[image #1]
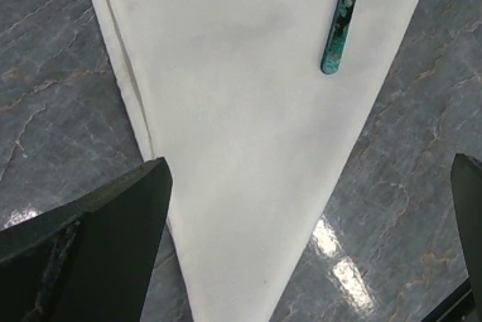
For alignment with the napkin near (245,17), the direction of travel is left.
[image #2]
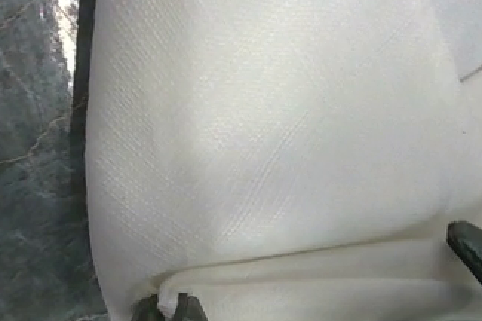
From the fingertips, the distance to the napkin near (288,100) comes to 0.06 metres.
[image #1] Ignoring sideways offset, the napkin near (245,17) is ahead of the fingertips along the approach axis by 0.20 metres.
